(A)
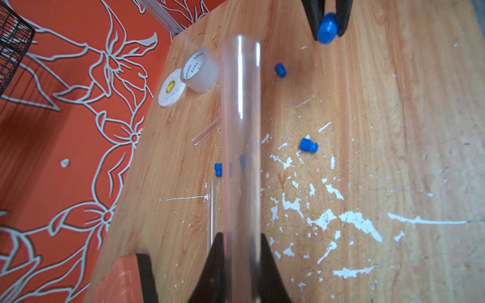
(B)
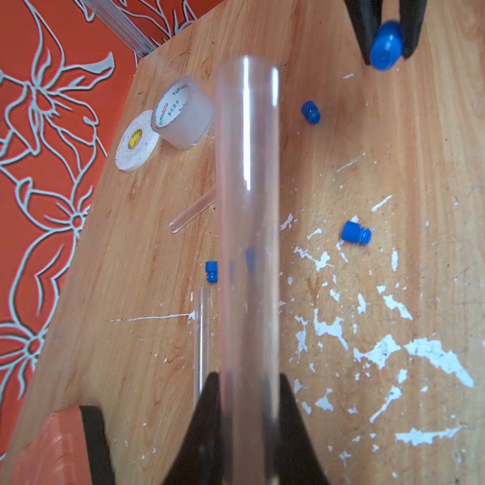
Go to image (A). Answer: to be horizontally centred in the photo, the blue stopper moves left.
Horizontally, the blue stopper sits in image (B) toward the right.
